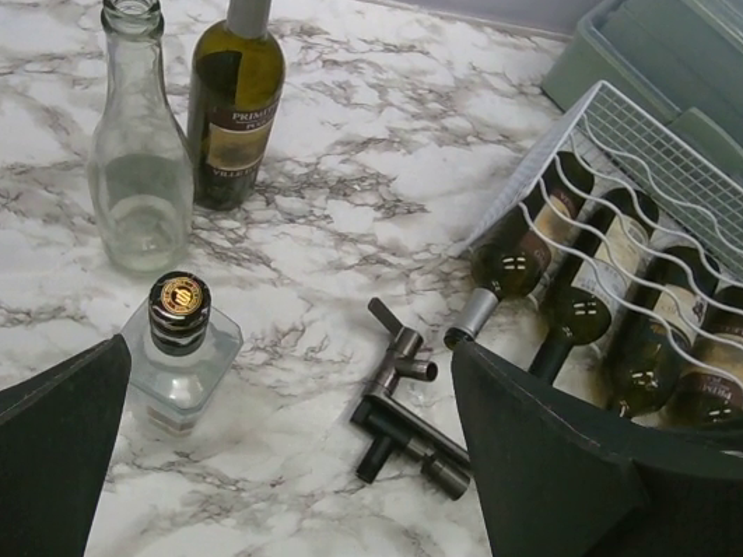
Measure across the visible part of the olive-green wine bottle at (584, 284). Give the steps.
Physical size ≈ 5.9 cm
Opposite edges: (559, 272), (611, 298)
Size in pixels = √((611 - 559)² + (298 - 272)²) = 58 px
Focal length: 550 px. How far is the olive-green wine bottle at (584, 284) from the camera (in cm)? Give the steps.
Depth = focal length × physical size / size in pixels = 550 × 5.9 / 58 = 55.9 cm
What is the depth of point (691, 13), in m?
0.602
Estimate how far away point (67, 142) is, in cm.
57.1
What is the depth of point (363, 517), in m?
0.507
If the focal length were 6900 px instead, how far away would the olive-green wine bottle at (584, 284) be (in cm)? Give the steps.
Depth = focal length × physical size / size in pixels = 6900 × 5.9 / 58 = 701.9 cm
